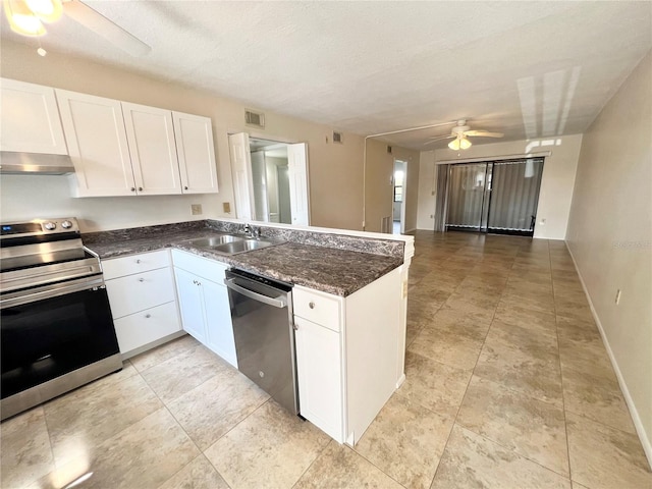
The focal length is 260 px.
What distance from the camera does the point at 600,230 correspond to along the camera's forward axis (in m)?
2.77

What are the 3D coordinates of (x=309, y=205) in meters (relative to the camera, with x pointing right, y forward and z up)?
(-0.26, 3.94, 0.60)

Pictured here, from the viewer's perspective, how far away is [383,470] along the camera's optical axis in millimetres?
1263

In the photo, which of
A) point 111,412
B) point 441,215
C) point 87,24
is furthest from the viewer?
point 441,215

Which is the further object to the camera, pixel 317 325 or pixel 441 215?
pixel 441 215

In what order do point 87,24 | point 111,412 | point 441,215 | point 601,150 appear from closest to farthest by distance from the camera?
point 87,24, point 111,412, point 601,150, point 441,215

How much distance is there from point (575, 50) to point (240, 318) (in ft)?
10.5

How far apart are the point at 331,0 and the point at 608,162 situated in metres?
3.46

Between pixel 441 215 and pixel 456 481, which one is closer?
pixel 456 481

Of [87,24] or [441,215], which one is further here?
[441,215]

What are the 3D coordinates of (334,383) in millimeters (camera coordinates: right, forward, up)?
(43, 1277, -686)

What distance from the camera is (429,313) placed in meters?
2.75

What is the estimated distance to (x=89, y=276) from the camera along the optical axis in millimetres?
1780

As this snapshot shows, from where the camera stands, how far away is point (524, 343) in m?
2.20

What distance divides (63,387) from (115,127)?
1925 mm

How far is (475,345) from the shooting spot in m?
2.20

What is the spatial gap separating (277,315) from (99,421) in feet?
4.33

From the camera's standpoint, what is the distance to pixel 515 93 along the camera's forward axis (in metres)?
2.92

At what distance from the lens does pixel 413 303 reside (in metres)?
2.99

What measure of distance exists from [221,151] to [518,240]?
6.46m

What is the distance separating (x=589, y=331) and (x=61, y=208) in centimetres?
466

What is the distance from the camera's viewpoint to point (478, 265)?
427 cm

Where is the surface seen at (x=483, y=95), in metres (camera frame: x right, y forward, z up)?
(1.80, 2.96, 1.71)
